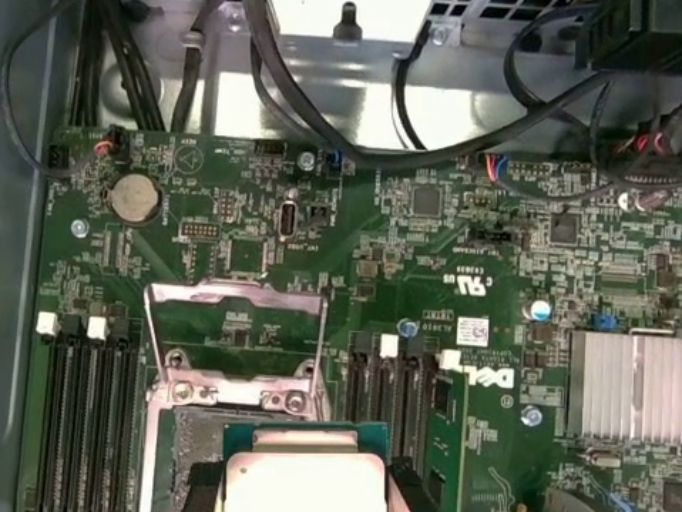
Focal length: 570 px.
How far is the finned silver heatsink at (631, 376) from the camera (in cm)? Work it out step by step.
Actual size ≈ 4.1 cm
Edges: (629, 439), (634, 335)
Size in the image = √((634 − 629)² + (439 − 335)²) = 104 px
Distance from the camera = focal length × actual size / size in the image = 570 × 4.1 / 104 = 22.5 cm
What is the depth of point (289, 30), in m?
0.161
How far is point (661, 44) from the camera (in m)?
0.171
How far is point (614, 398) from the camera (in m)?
0.222
